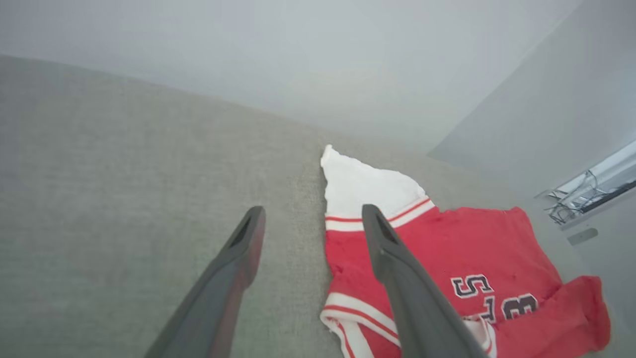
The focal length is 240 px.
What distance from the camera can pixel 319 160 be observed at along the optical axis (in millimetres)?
303

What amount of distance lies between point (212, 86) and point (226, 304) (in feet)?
1.64

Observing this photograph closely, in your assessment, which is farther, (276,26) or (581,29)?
(581,29)

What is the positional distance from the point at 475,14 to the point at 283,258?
57.6cm

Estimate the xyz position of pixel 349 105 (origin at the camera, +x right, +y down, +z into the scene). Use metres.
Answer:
(0.070, -0.193, 0.563)

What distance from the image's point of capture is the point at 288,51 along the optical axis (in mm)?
448

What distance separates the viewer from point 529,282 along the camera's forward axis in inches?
12.77

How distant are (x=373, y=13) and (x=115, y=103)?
42.2 cm

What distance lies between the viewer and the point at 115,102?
0.24 meters

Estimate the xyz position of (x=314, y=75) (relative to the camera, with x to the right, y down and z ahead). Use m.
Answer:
(-0.011, -0.229, 0.493)

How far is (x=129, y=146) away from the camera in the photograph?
0.696ft

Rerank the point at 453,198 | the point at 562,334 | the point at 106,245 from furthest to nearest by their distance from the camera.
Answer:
the point at 453,198 → the point at 562,334 → the point at 106,245

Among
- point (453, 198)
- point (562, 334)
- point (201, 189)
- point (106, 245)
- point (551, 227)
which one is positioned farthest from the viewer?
point (551, 227)

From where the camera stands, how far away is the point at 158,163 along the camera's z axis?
0.698 ft

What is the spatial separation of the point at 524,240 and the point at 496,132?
0.46m

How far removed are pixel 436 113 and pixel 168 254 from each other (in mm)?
665

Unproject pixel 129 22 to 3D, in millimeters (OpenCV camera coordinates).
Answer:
(-300, -262, 364)

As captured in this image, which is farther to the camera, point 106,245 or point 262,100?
point 262,100

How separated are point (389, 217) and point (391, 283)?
8.47 inches

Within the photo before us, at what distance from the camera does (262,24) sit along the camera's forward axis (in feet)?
1.33

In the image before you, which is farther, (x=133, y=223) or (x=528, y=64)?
(x=528, y=64)

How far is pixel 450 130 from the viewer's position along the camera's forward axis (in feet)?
2.26

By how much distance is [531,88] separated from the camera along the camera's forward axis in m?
0.60
